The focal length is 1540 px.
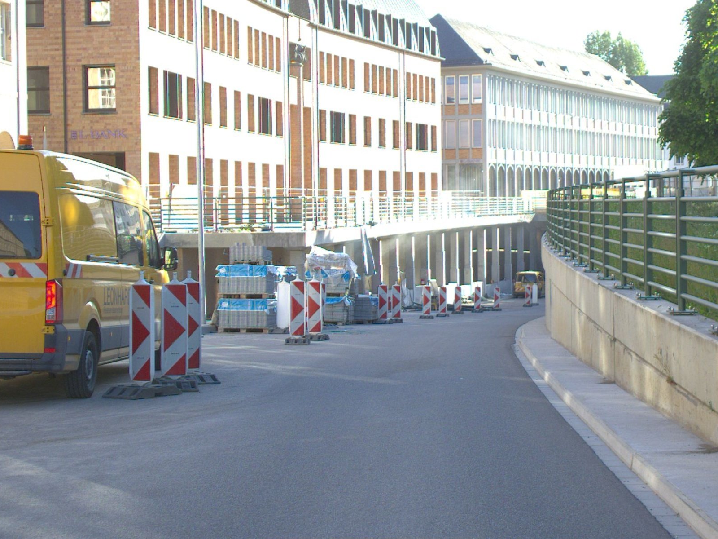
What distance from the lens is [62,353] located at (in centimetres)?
1481

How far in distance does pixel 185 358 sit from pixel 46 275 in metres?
2.73

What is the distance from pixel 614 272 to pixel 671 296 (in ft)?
19.2

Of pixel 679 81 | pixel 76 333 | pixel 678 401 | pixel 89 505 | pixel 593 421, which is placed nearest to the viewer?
pixel 89 505

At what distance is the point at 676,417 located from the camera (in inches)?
507

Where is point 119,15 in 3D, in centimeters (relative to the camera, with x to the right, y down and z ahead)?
(-1046, -1098, 6715)

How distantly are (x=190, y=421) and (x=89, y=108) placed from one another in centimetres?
5488

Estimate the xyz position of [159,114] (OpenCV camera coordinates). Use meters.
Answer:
(-8.67, -6.68, 66.96)

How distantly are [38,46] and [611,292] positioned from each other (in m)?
40.2

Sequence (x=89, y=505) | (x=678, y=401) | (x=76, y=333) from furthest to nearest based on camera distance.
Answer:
1. (x=76, y=333)
2. (x=678, y=401)
3. (x=89, y=505)

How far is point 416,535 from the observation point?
823 centimetres

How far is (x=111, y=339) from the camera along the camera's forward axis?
16.4 meters

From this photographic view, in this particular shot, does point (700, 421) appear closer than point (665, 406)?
Yes

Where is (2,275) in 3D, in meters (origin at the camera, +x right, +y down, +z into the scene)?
(-3.42, 0.06, 14.78)

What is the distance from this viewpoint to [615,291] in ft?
58.4

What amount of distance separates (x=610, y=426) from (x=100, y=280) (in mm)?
5503

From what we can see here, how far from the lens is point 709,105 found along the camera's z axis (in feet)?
180

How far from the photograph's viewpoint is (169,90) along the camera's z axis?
69019 mm

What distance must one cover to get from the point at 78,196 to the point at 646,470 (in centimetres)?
710

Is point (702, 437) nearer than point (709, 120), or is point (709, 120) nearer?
point (702, 437)

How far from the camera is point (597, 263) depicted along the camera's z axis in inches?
904

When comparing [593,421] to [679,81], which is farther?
[679,81]

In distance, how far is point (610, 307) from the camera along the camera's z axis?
18.2 metres
